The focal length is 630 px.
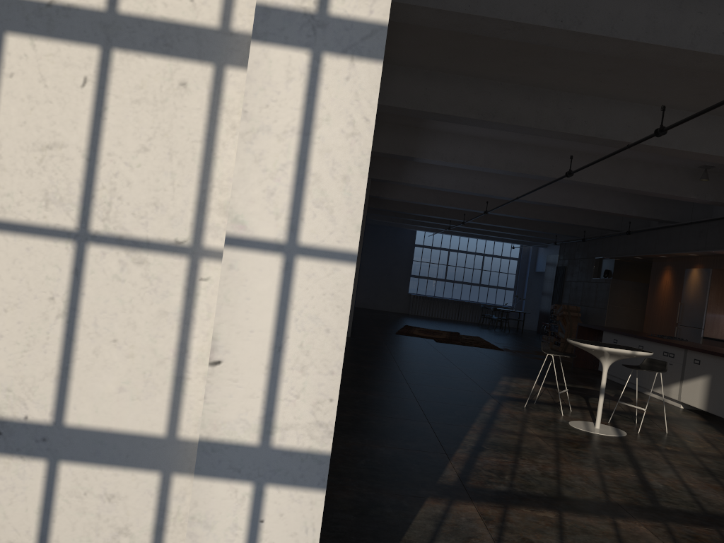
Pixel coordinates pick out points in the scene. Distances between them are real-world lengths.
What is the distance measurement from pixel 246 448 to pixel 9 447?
2.55 ft

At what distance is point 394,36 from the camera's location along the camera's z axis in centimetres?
677

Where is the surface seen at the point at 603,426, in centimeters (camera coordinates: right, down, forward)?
(246, 162, 717)

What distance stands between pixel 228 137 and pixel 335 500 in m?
2.48

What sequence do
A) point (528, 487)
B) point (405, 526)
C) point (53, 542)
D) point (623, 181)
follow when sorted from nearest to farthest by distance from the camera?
point (53, 542)
point (405, 526)
point (528, 487)
point (623, 181)

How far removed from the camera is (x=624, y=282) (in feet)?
53.7

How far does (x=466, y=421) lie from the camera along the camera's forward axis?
21.3 feet

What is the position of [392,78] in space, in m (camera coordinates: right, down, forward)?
(0.04, -2.54, 7.68)

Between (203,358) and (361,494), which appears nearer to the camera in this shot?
(203,358)

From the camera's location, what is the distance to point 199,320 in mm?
2026

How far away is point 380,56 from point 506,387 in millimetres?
7830

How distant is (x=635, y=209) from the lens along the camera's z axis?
13862mm

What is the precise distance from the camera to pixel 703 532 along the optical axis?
406cm

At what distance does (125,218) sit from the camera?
2.01 metres

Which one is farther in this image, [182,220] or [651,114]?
[651,114]

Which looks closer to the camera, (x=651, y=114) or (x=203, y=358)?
(x=203, y=358)

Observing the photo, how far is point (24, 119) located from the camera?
198 centimetres

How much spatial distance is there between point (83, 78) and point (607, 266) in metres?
16.5

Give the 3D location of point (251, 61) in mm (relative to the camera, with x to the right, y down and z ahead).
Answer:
(-415, -674, 1890)

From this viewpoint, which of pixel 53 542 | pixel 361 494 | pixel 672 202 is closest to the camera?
pixel 53 542

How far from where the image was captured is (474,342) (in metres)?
16.3

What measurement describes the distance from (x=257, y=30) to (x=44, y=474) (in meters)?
1.55

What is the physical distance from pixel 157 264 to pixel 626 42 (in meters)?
4.38
